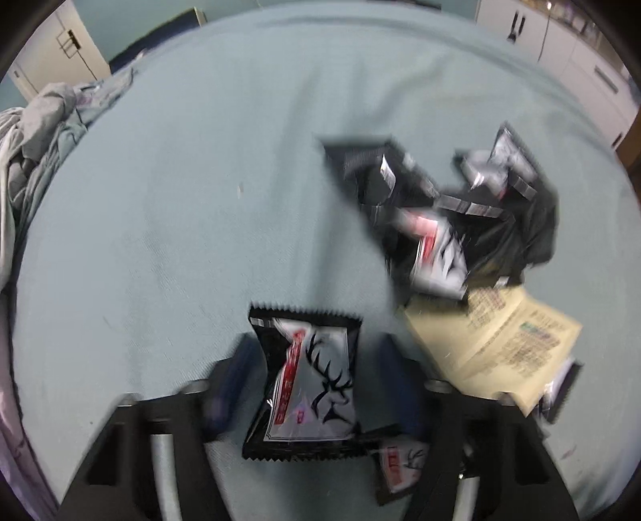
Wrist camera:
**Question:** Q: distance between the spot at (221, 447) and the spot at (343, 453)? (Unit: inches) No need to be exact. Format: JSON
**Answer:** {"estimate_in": 3}

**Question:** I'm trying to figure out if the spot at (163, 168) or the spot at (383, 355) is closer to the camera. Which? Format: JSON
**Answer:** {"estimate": "spot at (383, 355)"}

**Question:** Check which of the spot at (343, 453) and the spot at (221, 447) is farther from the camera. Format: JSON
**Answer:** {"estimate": "spot at (221, 447)"}

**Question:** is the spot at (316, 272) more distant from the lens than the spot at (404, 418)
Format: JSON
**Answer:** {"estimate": true}

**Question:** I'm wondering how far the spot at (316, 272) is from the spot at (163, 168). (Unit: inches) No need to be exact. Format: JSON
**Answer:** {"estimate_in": 6}

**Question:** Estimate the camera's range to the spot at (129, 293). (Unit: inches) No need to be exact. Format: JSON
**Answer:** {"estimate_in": 5}

